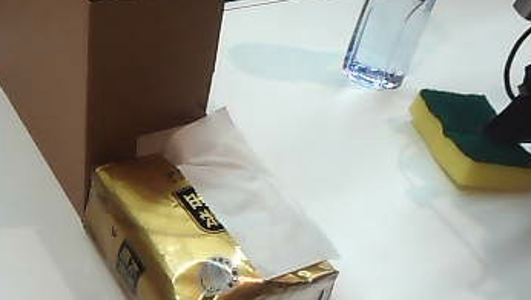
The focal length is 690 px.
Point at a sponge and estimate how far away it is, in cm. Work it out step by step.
Pixel: (450, 120)
Edges: (427, 90), (513, 190)
Size in pixels = √((513 - 427)² + (190 - 90)²) = 132 px
True size ≈ 11.3 cm
Depth = focal length · true size / size in pixels = 690 · 11.3 / 132 = 59.1 cm
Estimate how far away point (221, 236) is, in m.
0.40
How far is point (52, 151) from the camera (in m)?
0.50
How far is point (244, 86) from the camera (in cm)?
64.7
